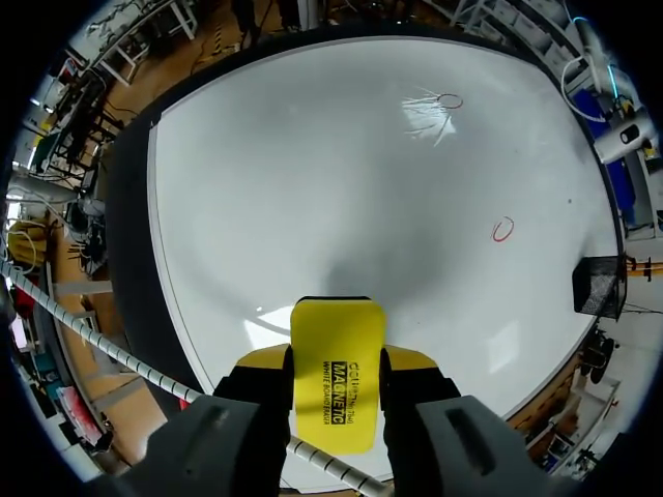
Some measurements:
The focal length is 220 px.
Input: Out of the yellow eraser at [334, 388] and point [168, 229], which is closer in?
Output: The nearer one is the yellow eraser at [334, 388].
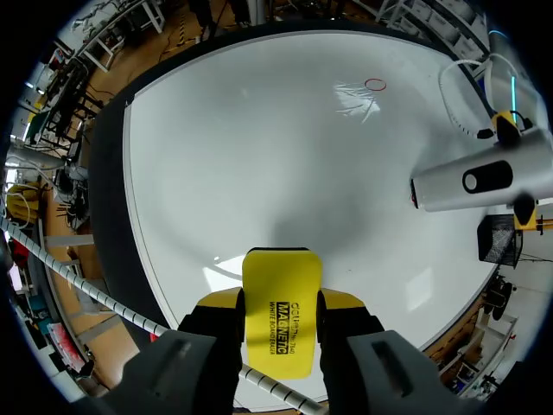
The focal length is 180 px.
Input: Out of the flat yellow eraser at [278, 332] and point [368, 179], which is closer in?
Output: The nearer one is the flat yellow eraser at [278, 332].
